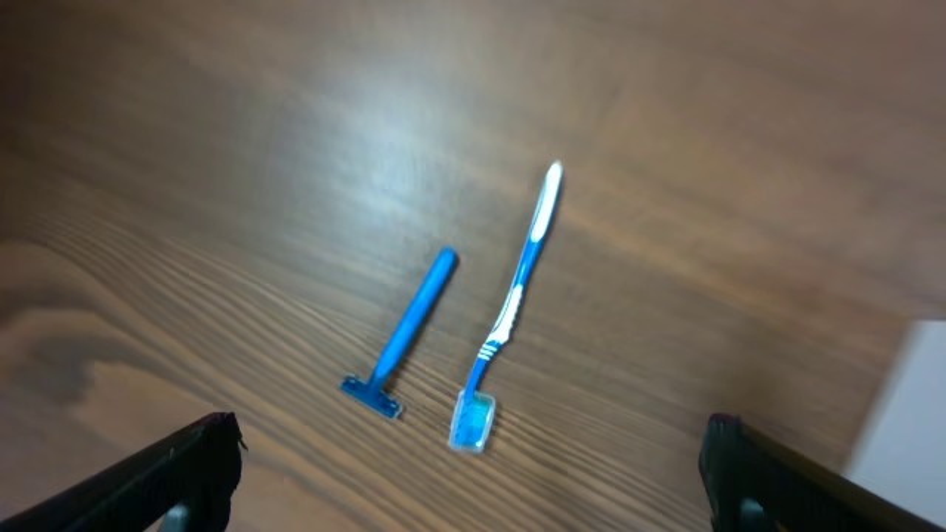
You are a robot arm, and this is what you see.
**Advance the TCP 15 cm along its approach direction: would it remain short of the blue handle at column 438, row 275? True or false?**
true

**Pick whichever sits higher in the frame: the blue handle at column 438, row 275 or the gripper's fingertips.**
the blue handle at column 438, row 275

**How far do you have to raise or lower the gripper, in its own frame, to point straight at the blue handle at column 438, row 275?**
6.6 cm down

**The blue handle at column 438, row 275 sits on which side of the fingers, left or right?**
left

